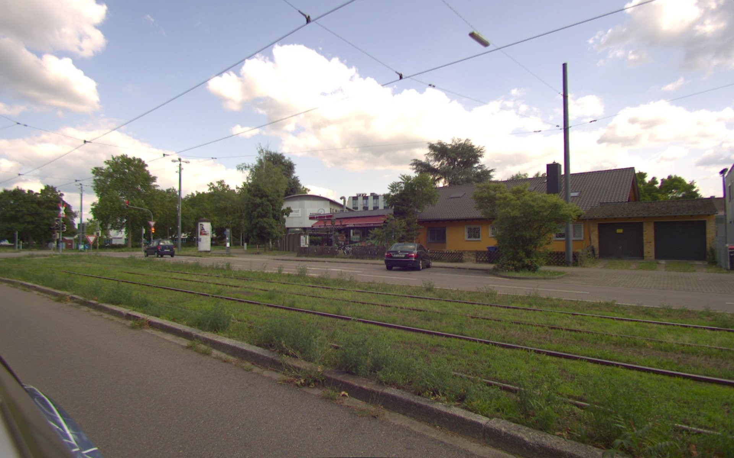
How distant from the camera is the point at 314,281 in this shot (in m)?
13.0

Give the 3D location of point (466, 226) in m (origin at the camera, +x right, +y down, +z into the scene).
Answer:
(9.20, -0.14, 33.49)

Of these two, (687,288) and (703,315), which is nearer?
(703,315)

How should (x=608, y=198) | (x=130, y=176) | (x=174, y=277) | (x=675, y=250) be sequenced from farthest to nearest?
(x=130, y=176) > (x=608, y=198) > (x=675, y=250) > (x=174, y=277)

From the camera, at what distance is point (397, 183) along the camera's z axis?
3331cm

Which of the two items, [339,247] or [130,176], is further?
[130,176]

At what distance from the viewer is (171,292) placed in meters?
10.9

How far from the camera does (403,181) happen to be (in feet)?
111

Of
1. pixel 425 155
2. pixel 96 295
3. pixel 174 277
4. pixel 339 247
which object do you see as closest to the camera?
pixel 96 295

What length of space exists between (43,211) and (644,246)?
313 feet

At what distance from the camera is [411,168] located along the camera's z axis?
66.7 meters

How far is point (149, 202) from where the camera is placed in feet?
251

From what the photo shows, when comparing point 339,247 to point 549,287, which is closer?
point 549,287

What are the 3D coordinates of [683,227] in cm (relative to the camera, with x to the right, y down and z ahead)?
(1868, -3, 2213)

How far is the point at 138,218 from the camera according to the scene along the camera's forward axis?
239 ft

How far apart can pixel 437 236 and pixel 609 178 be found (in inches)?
627

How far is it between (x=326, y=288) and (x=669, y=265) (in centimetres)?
1915

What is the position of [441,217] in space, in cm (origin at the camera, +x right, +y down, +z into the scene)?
(719, -87, 3415)

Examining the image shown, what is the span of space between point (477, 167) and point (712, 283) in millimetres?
50966

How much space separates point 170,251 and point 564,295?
34143 millimetres

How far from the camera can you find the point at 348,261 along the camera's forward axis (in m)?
29.9

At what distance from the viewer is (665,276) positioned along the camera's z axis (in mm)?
16303

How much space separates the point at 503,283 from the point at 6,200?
92695 mm
